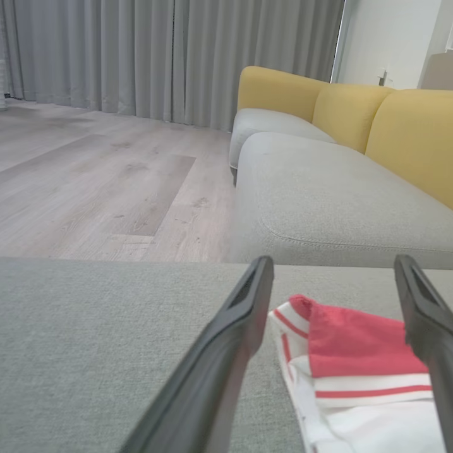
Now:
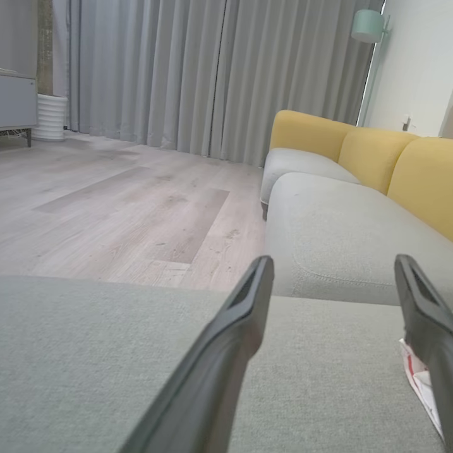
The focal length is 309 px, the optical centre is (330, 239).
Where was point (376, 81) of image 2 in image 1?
[349, 33]
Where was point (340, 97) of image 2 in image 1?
[311, 52]
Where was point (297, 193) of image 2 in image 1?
[267, 152]
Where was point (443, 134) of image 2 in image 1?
[422, 86]
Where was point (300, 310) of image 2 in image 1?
hidden
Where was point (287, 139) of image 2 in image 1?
[255, 98]
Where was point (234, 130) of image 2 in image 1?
[198, 91]
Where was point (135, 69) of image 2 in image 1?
[80, 24]
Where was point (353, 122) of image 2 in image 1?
[326, 78]
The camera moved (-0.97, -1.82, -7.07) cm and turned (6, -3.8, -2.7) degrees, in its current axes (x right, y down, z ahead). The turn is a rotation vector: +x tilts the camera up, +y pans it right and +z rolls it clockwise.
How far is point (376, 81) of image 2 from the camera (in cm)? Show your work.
Same point in image 1: (349, 33)
Lens distortion: small
Without the rotation = (349, 33) rotated by (-6, 3.8, 2.7) degrees = (376, 77)
Parallax in y = 77 − 81 = -4 px, too small to triangulate
Depth ≈ 310.5 cm
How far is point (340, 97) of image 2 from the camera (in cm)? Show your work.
Same point in image 1: (311, 52)
Lens distortion: small
Without the rotation = (311, 52) rotated by (-6, 3.8, 2.7) degrees = (340, 94)
Parallax in y = 94 − 97 = -3 px, too small to triangulate
Depth ≈ 341.8 cm
